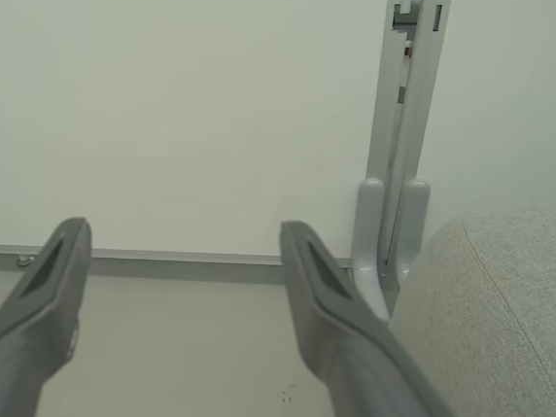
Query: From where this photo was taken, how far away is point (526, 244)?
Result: 459 millimeters
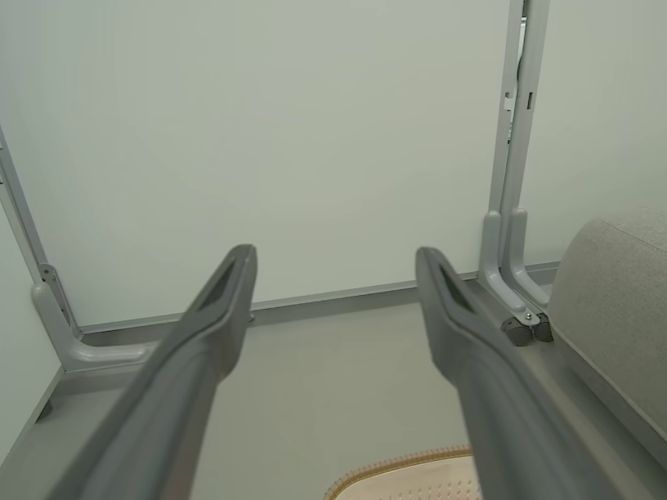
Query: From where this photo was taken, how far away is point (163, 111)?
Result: 700 millimeters
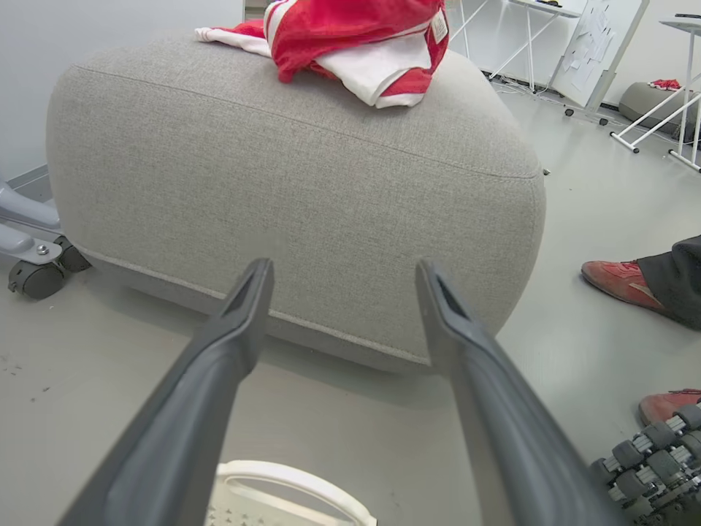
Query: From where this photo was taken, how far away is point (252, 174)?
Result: 320 millimeters
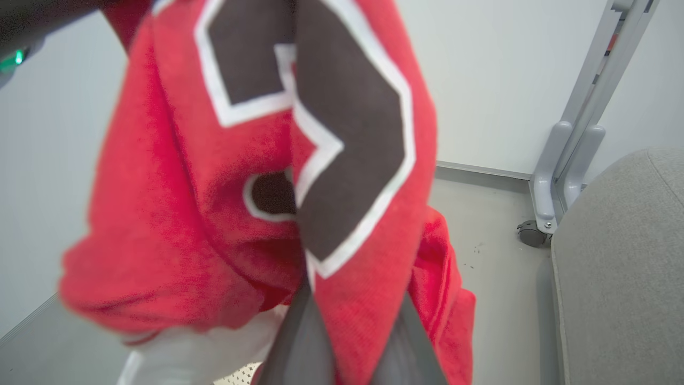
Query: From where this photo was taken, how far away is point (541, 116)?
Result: 605 millimeters
